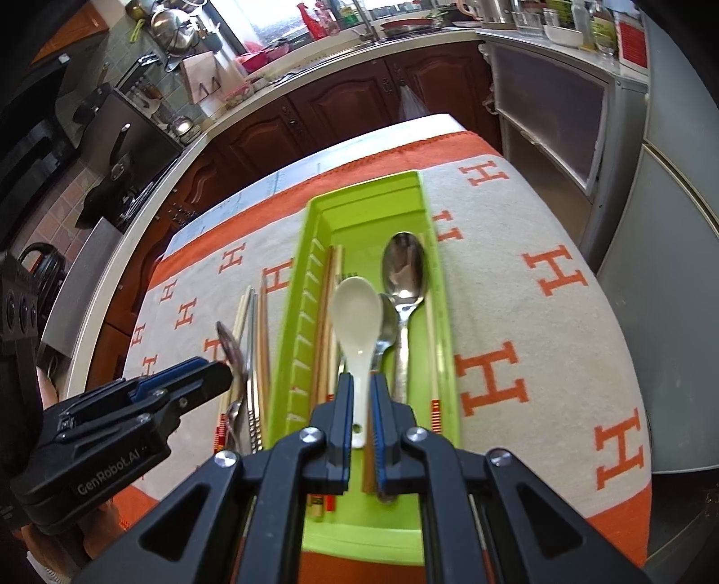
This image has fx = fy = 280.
How far off is the white spoon located at column 358, row 310 from whoever took this picture?
A: 3.0 inches B: 8.2 inches C: 4.9 inches D: 13.7 inches
B
What's the range from the camera to point column 211, row 182?
A: 32.5 inches B: 19.7 inches C: 53.8 inches
A
Nearer to camera: the cream cloth located at column 517, row 279, or point column 279, row 459?
A: the cream cloth located at column 517, row 279 B: point column 279, row 459
B
Is the separation between the green tray located at column 443, row 314 and the camera under 12 inches?
A: No B: Yes
B
Is it point column 546, row 462 or point column 252, row 377 that's farther from the camera?
A: point column 546, row 462 B: point column 252, row 377
B
Tell me the distance from the camera to point column 413, row 182.
A: 9.6 inches B: 13.5 inches
A
